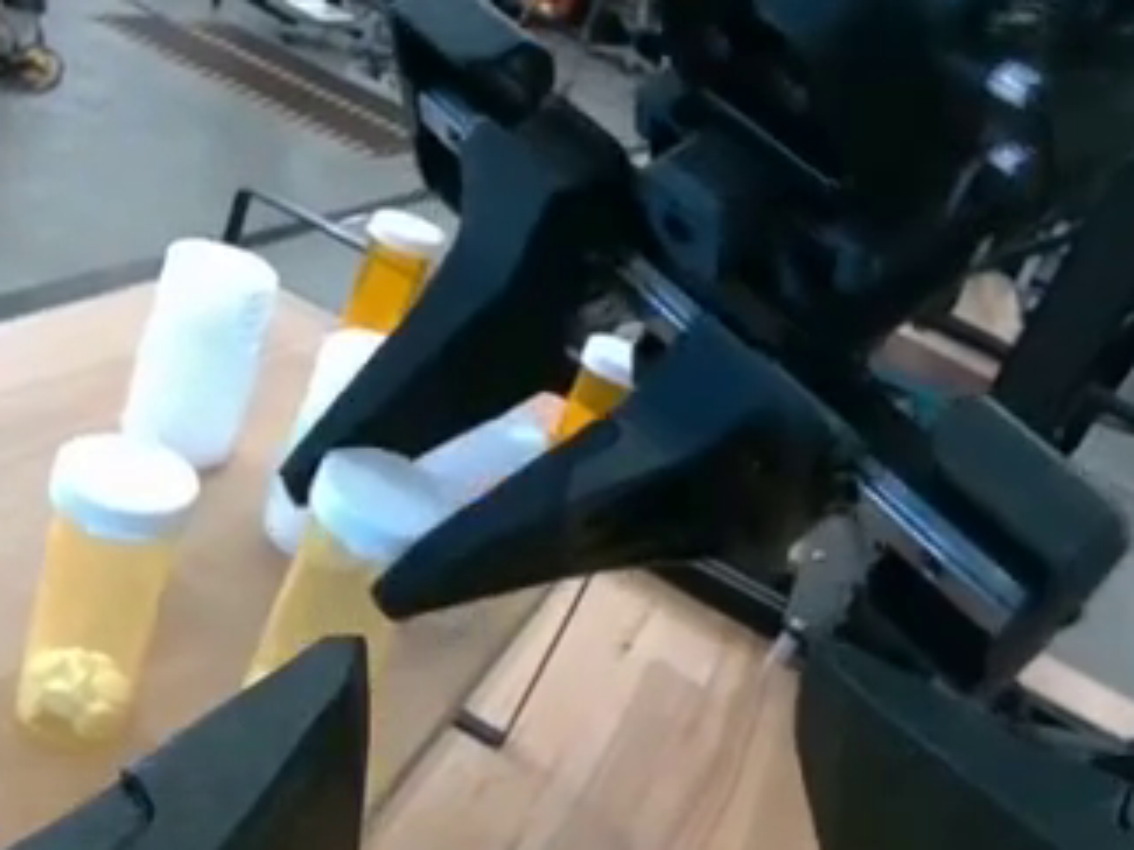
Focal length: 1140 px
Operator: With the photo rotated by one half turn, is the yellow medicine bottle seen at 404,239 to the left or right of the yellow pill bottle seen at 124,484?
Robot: Left.
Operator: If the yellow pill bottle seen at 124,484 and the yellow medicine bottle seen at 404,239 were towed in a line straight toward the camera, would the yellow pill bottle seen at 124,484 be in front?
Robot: Yes.
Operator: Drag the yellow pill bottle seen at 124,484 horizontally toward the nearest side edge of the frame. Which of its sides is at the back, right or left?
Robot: Right.
